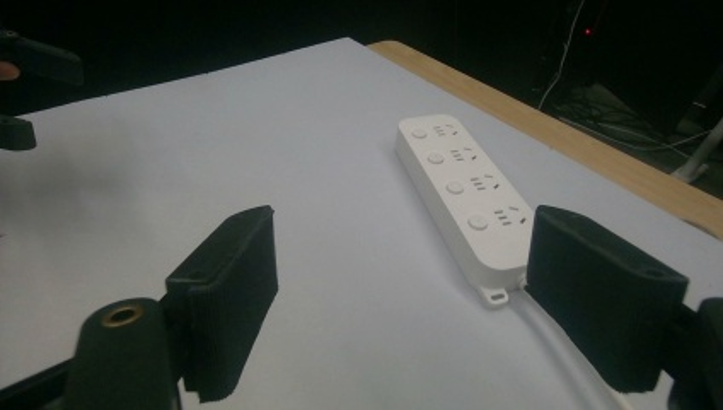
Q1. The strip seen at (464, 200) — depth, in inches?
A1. 12.0 in

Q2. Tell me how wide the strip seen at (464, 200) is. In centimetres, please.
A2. 7.3 cm

